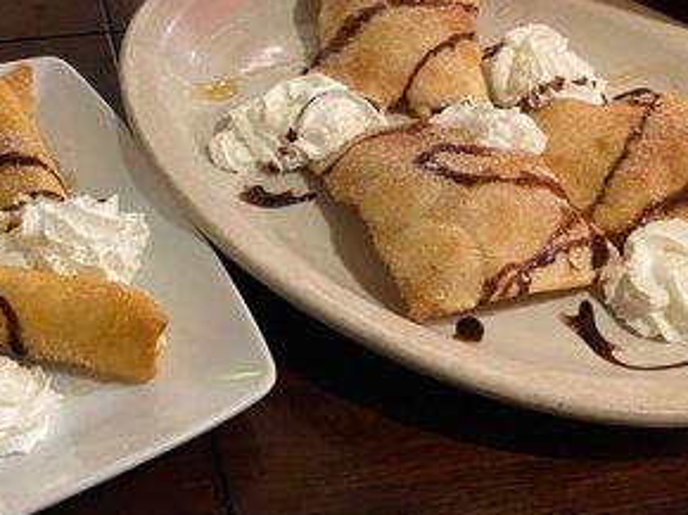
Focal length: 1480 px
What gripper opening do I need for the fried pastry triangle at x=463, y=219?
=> around 7.2 centimetres
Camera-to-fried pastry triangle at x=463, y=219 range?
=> around 57.6 centimetres
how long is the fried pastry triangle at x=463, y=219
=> around 11.6 centimetres
